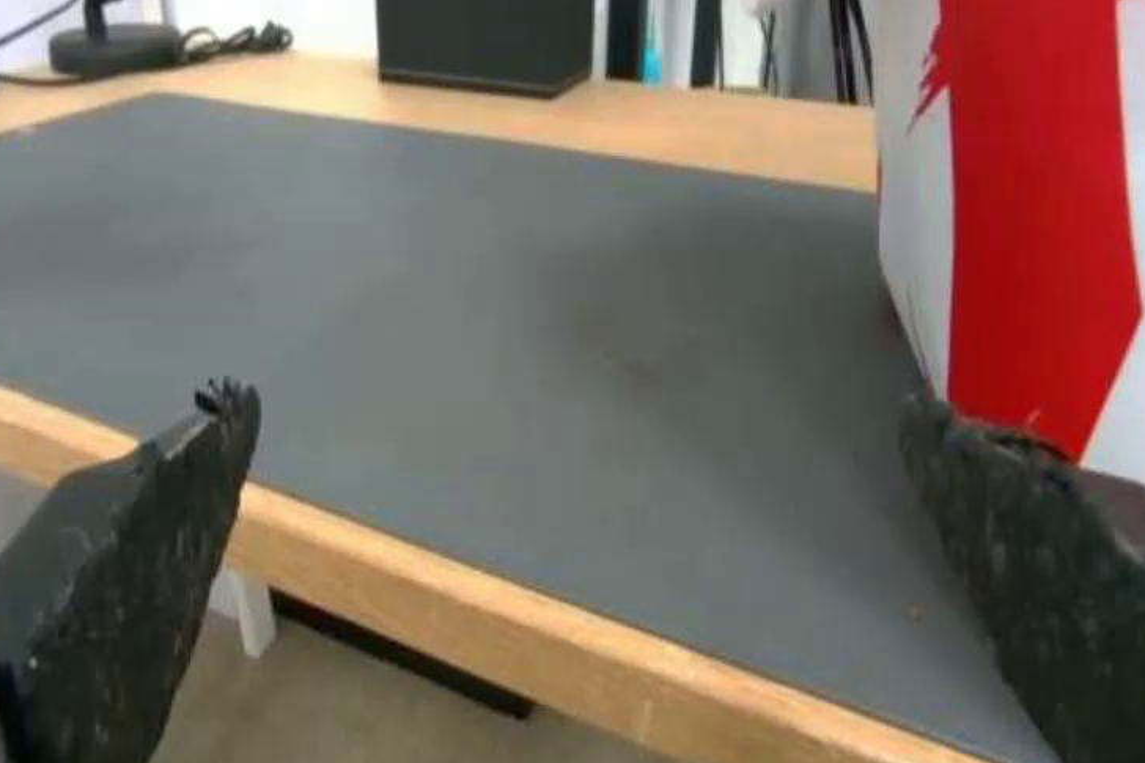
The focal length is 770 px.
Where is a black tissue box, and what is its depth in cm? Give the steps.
Position in the image: (483, 0)
Edge pixels: (376, 23), (593, 25)
Apparent span = √((593 − 376)² + (25 − 23)²) = 217 px
Actual span ≈ 22.7 cm
Distance = focal length × actual span / apparent span = 770 × 22.7 / 217 = 80.5 cm
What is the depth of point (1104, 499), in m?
0.092
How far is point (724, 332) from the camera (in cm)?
37.3
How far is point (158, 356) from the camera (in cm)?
35.7
